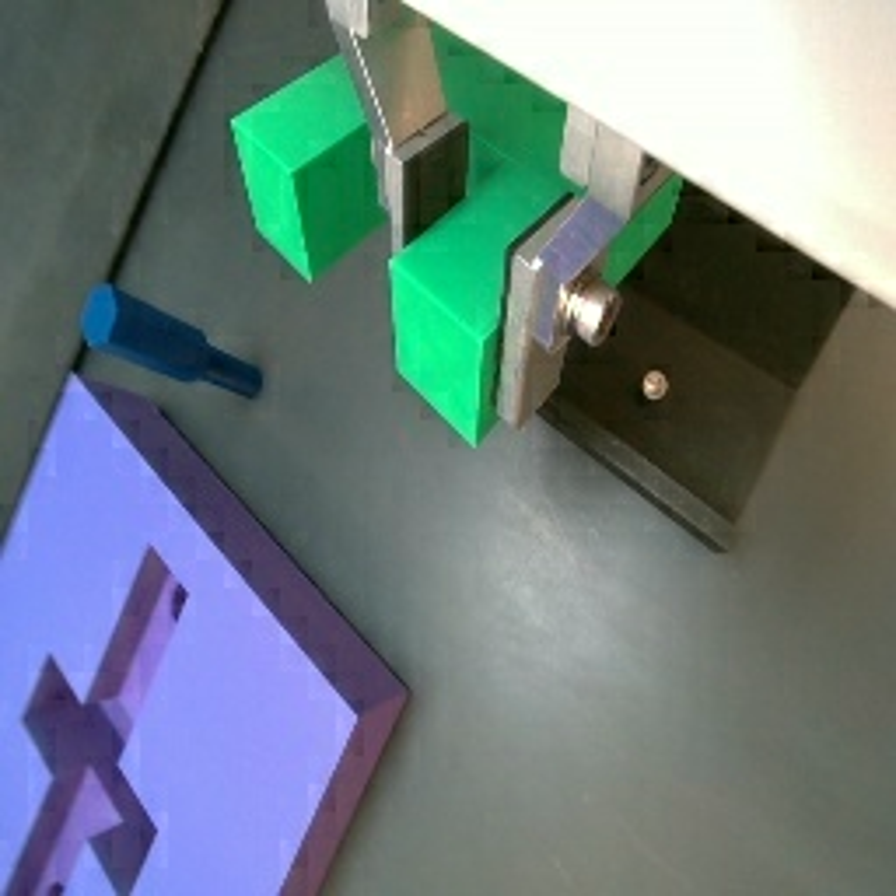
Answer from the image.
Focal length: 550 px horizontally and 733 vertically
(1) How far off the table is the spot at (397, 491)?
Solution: about 0.0 inches
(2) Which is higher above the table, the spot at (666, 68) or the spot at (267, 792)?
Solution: the spot at (666, 68)
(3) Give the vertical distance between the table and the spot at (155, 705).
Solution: about 2.1 inches
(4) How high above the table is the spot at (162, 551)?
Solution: about 2.1 inches
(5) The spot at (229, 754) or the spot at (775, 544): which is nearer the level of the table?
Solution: the spot at (775, 544)
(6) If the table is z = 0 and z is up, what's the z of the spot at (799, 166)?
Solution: about 7.5 inches
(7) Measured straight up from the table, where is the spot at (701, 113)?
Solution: about 7.4 inches
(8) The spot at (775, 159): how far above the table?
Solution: about 7.4 inches
